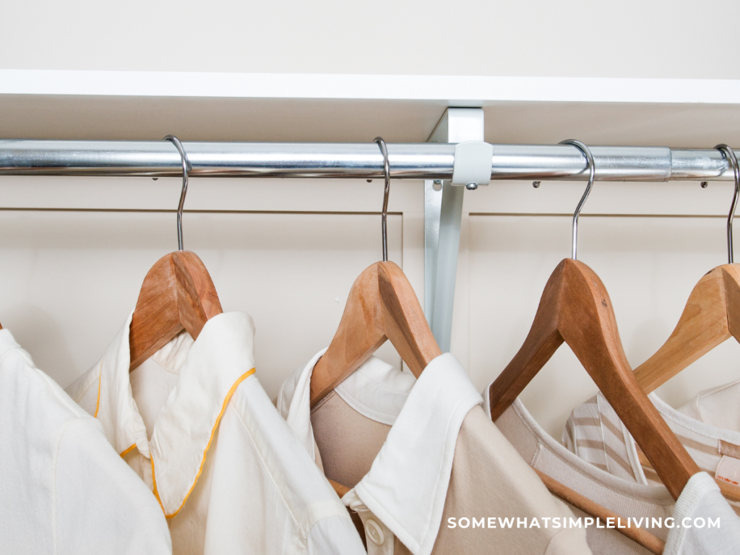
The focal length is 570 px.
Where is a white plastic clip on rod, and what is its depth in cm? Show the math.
Location: (472, 163)
Opposite edges: (466, 186), (480, 141)
Apparent span = sqrt((480 - 466)^2 + (186 - 141)^2) = 47 px
Real span: about 3.1 cm
Depth = focal length * real span / apparent span = 570 * 3.1 / 47 = 37.6 cm
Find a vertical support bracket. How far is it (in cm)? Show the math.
Location: (444, 225)
Opposite edges: (441, 350), (457, 108)
Apparent span = sqrt((457 - 441)^2 + (350 - 108)^2) = 243 px
Real span: about 20.8 cm
Depth = focal length * real span / apparent span = 570 * 20.8 / 243 = 48.8 cm
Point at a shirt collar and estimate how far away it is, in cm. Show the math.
Location: (181, 404)
Opposite edges: (155, 493), (232, 312)
Apparent span = sqrt((232 - 155)^2 + (493 - 312)^2) = 197 px
Real span: about 12.5 cm
Depth = focal length * real span / apparent span = 570 * 12.5 / 197 = 36.2 cm
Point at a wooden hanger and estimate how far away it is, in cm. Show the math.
Location: (597, 353)
Opposite edges: (568, 141), (675, 496)
Apparent span = sqrt((675 - 568)^2 + (496 - 141)^2) = 371 px
Real span: about 23.2 cm
Depth = focal length * real span / apparent span = 570 * 23.2 / 371 = 35.6 cm
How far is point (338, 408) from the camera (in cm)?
44.7
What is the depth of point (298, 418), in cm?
41.9
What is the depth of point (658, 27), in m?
0.687
